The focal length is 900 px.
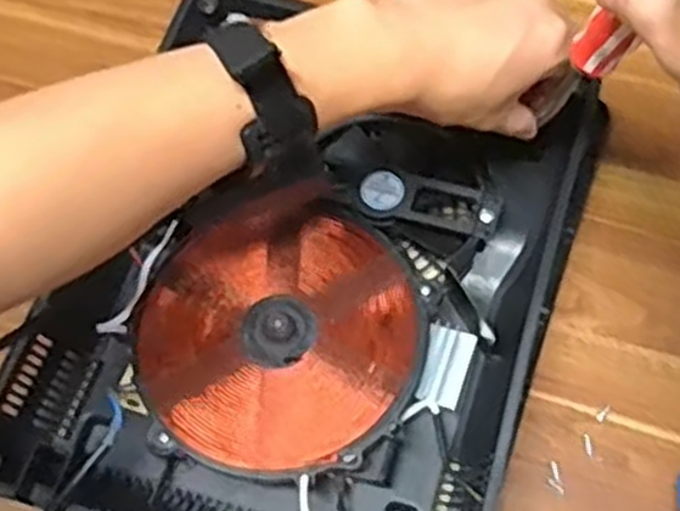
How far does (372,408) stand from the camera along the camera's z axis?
47.1 centimetres

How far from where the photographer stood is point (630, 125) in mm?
591

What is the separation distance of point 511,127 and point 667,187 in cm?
15.1

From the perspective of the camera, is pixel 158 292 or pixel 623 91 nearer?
pixel 158 292

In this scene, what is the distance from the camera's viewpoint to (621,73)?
1.934ft

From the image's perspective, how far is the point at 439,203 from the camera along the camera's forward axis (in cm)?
55.5

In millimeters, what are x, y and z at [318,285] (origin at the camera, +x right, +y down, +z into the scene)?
(-12, 17, 506)

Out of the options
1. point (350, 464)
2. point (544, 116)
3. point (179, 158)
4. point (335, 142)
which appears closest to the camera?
point (179, 158)

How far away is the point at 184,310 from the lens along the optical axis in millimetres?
508

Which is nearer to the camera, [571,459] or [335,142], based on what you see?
[571,459]

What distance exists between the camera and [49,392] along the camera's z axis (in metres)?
0.530

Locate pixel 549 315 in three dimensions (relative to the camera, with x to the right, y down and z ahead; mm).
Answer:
(126, 36, 533)

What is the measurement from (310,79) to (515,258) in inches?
7.79

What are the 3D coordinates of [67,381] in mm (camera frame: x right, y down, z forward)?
(-158, 73, 534)

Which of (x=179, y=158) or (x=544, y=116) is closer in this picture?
(x=179, y=158)

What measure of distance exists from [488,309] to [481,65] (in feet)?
0.523

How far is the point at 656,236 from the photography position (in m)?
0.563

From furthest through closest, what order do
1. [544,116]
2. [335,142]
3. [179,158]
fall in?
[335,142] → [544,116] → [179,158]

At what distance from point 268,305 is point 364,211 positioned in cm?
8.2

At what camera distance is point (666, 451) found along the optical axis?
496mm

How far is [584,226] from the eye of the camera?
565 millimetres

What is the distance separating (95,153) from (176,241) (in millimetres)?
193

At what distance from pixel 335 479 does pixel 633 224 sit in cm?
25.2
